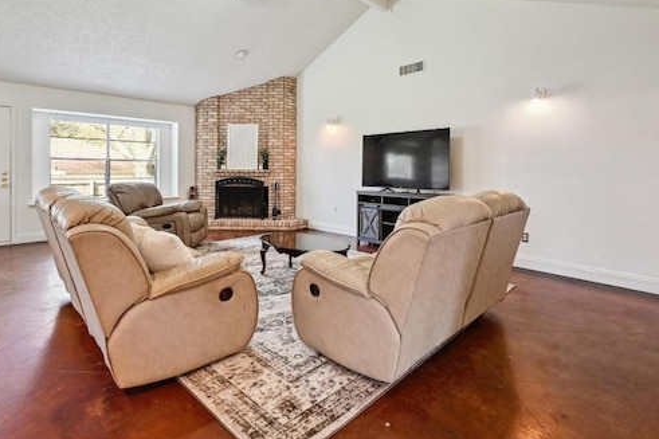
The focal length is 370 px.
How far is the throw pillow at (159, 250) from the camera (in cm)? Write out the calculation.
Edges: (131, 223), (192, 262)
Real size ≈ 40.8 cm
Apparent size = √((192 − 131)² + (262 − 223)²) = 72 px
Distance = focal length × real size ÷ apparent size = 370 × 40.8 ÷ 72 = 209.7 cm
